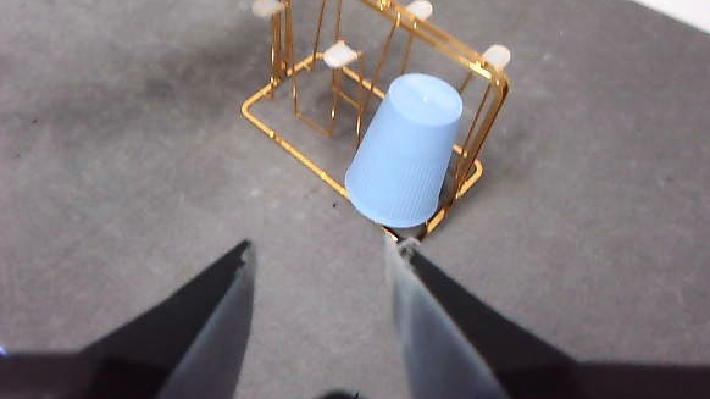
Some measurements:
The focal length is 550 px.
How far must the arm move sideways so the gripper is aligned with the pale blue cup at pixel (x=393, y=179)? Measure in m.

0.048 right

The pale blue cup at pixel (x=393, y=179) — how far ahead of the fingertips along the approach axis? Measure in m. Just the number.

0.268

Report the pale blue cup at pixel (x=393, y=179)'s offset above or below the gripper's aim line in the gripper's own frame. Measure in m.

0.103 down

